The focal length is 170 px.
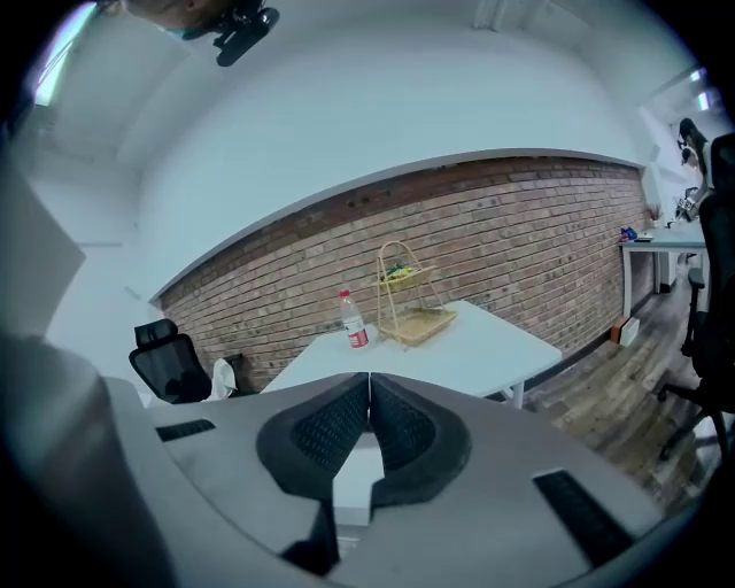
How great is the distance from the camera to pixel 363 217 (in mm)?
841

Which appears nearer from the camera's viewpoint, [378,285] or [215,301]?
[378,285]

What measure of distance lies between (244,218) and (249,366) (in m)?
1.016

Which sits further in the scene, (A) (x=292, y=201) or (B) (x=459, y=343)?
(A) (x=292, y=201)

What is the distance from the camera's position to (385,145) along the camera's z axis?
0.652 m

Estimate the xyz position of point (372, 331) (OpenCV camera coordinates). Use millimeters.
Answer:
(16, 188, 781)

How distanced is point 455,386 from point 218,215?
1.360 meters

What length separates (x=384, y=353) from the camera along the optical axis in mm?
546

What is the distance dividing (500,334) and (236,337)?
1493 mm

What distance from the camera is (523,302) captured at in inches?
30.68

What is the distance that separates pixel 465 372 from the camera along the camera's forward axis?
1.101 feet

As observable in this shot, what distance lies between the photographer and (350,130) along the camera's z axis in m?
0.657

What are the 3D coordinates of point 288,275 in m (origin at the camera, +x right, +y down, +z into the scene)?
(-0.456, -0.087, 0.934)

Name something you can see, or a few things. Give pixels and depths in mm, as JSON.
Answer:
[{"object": "table", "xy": [459, 346], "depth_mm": 440}]

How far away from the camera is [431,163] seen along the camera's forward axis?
68.0 cm

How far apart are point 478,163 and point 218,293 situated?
1.842 m

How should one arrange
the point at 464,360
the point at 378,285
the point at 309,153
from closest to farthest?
the point at 464,360 → the point at 378,285 → the point at 309,153

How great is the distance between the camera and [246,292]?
3.260 ft
